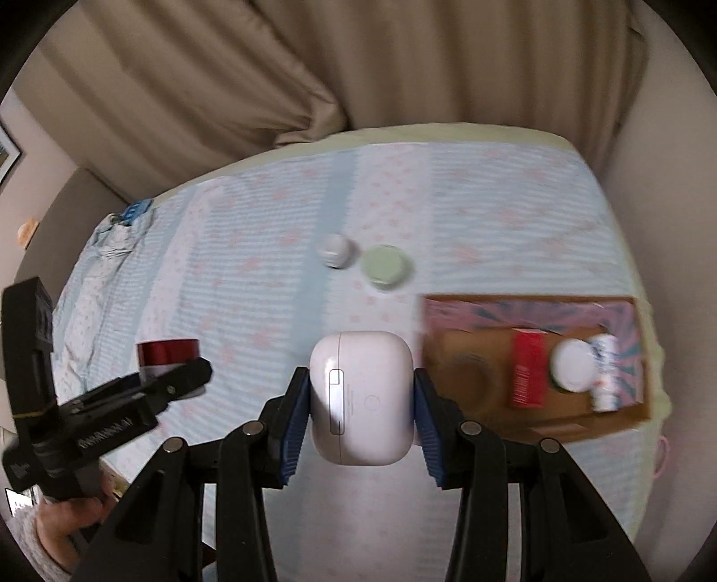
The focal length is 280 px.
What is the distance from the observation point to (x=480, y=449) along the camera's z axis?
61mm

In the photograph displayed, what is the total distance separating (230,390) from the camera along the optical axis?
0.45 m

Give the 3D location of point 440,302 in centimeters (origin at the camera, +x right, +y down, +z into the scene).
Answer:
(9.7, -0.5, 31.6)

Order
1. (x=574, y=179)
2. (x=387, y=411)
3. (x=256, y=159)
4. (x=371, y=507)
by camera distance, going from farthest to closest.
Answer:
1. (x=256, y=159)
2. (x=574, y=179)
3. (x=371, y=507)
4. (x=387, y=411)

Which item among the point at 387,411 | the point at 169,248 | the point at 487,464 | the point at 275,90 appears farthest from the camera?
the point at 169,248

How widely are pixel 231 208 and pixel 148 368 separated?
64.0 cm

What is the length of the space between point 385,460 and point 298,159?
751 millimetres

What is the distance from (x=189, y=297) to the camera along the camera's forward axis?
1.866 feet

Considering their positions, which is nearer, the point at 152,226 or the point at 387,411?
the point at 387,411

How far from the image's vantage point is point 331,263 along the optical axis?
0.47 meters

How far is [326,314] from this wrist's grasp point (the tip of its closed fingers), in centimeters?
33.3

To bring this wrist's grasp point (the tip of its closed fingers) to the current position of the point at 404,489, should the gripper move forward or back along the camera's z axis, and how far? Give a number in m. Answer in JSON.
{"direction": "forward", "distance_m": 0.182}

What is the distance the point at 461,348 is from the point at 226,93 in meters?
0.91

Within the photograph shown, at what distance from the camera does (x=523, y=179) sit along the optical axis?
0.45 meters

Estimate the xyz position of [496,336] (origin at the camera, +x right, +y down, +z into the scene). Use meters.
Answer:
(0.199, 0.043, 0.358)

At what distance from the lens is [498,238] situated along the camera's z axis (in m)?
0.42

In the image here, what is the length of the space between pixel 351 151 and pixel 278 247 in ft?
1.03

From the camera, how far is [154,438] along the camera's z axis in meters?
0.44

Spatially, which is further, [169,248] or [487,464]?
[169,248]

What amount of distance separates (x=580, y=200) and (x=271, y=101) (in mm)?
831

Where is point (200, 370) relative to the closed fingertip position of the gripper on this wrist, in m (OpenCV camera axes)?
(-0.107, 0.006, 0.031)

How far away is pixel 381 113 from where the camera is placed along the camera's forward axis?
64.8cm

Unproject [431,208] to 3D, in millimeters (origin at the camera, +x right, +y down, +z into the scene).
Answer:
(139, -185, 482)

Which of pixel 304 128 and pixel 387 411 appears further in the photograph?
pixel 304 128

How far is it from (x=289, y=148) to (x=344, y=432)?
0.84m

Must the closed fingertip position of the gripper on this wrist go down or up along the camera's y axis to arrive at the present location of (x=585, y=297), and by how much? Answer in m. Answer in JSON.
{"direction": "up", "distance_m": 0.048}

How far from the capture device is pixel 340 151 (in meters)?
0.62
